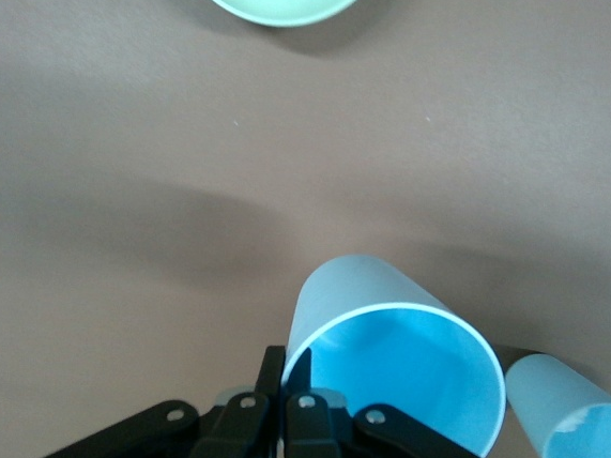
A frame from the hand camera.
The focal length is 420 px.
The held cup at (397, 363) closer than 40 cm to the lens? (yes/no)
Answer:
Yes
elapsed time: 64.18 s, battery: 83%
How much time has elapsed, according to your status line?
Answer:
64.18 s
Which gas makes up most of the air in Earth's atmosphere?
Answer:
Nitrogen makes up most of Earth's atmosphere.
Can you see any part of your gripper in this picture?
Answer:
Yes, its black fingers.
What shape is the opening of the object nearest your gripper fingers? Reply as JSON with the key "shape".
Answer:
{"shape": "round"}
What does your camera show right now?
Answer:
A black gripper at the bottom edge is at the rim of a light blue cup, with another blue cup to the right and part of a pale green round object at the top, all on a plain greyish-beige surface.
